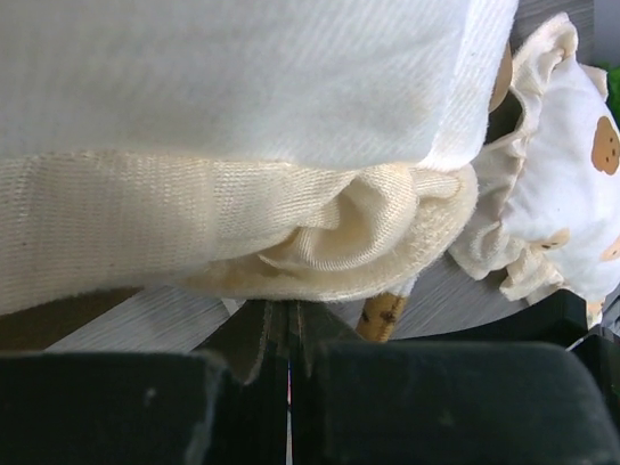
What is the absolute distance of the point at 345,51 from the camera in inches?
2.54

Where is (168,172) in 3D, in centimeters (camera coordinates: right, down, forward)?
(-2.2, -0.9, 6.9)

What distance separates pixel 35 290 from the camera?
0.222ft

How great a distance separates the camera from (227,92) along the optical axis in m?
0.063

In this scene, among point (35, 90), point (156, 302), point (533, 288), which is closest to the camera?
point (35, 90)

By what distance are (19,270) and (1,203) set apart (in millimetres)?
11

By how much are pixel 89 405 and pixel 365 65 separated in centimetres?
5.7

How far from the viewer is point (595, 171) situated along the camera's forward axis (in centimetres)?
30.0

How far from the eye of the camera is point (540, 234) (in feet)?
0.981

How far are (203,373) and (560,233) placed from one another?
1.060 ft

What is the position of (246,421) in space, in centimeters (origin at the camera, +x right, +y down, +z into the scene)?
(-0.7, 2.1, 4.9)

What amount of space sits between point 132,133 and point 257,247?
3.3 centimetres

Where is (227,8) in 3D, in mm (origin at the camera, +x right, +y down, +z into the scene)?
(-11, -29, 56)

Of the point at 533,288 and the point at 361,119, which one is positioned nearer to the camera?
the point at 361,119

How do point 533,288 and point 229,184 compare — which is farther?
point 533,288

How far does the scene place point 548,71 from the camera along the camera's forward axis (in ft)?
0.983

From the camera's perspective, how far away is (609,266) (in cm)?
35.3

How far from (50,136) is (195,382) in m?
0.044

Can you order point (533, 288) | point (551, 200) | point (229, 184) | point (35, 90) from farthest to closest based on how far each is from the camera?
point (533, 288) > point (551, 200) > point (229, 184) > point (35, 90)

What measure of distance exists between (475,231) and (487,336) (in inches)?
4.45

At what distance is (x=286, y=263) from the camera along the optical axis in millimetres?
97

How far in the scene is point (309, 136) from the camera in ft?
0.245

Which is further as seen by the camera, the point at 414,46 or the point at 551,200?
the point at 551,200
